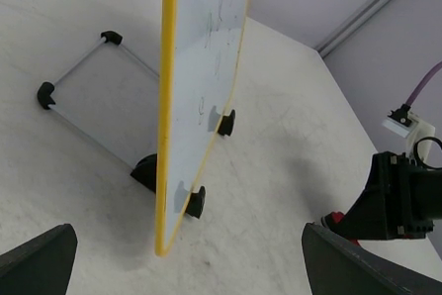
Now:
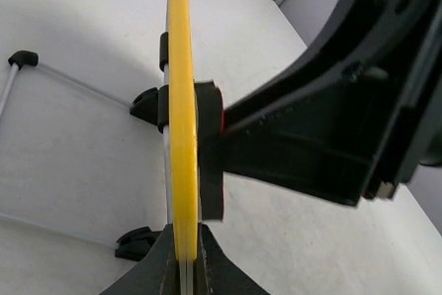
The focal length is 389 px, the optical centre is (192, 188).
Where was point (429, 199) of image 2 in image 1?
out of view
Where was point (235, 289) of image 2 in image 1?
on the gripper
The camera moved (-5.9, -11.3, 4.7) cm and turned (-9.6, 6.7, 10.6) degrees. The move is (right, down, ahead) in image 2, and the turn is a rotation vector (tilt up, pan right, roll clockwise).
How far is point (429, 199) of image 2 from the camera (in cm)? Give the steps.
In image 1: out of view, so can't triangulate
Depth by eye ~ 77.7 cm
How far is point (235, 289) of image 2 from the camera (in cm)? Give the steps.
In image 1: it moves with the camera, so can't triangulate
Depth by eye ~ 8.5 cm
